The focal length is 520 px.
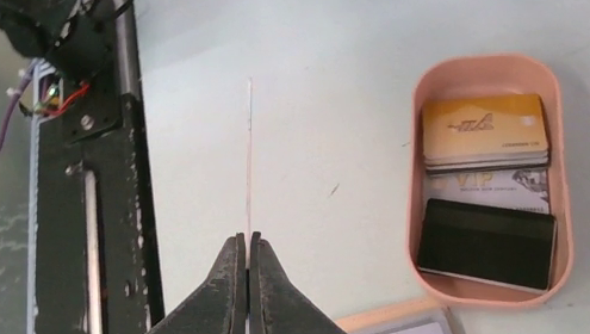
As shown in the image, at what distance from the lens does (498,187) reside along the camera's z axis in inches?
15.43

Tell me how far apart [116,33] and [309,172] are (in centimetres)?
30.4

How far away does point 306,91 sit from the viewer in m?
0.489

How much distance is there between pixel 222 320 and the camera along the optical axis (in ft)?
0.279

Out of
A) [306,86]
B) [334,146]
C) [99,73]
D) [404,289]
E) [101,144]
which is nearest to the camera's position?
[404,289]

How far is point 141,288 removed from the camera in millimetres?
445

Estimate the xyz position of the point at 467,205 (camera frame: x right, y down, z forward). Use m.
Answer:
(0.126, 0.029, 0.387)

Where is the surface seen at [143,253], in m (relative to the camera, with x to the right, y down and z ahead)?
(-0.140, 0.080, 0.461)

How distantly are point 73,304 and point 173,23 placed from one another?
12.73 inches

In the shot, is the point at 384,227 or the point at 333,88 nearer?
the point at 384,227

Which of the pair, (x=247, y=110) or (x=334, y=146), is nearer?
(x=334, y=146)

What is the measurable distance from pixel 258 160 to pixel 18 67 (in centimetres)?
36.8

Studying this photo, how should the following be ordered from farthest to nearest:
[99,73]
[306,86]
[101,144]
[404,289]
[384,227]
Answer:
[99,73] > [101,144] > [306,86] > [384,227] > [404,289]

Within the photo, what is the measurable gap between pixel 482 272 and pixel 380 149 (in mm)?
131

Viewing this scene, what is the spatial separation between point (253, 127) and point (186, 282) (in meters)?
0.157

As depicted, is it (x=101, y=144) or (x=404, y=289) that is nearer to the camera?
(x=404, y=289)

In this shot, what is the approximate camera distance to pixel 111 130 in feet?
1.743

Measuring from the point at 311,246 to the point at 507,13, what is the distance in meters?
0.264

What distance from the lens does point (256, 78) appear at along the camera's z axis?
1.683 ft

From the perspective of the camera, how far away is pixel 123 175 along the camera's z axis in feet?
1.654

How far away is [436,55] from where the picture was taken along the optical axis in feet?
1.532

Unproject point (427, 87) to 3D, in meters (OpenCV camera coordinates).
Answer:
(0.104, -0.063, 0.422)

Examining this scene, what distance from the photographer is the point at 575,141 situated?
0.402m
